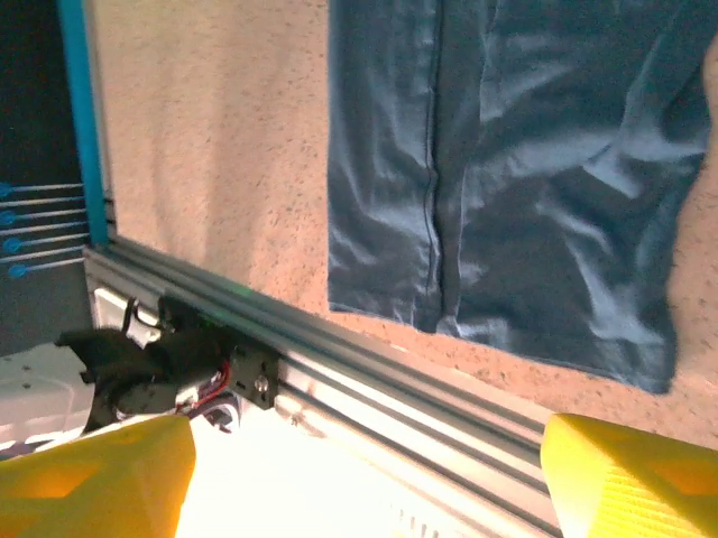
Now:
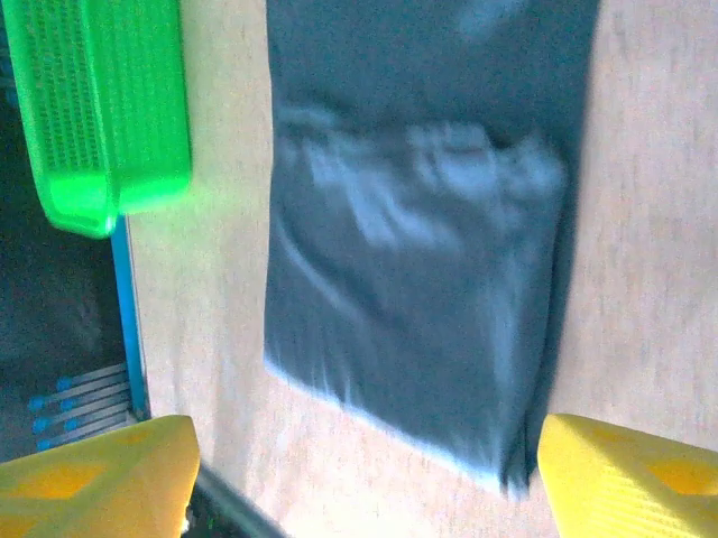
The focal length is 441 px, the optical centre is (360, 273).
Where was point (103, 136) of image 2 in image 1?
out of view
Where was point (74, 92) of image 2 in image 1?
out of view
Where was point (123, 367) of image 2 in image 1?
[78, 189]
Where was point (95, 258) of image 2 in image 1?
[38, 32]
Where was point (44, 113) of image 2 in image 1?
out of view
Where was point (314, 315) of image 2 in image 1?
out of view
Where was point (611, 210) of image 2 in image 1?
out of view
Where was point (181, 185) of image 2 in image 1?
out of view
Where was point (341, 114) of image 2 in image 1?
out of view
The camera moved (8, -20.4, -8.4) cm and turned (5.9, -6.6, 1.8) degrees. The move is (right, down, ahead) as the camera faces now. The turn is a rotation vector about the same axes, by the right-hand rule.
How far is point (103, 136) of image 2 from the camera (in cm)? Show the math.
Match in image 1: out of view, so can't triangulate
Depth ≈ 36.8 cm
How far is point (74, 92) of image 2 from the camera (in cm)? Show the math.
Match in image 1: out of view, so can't triangulate
Depth ≈ 54.3 cm
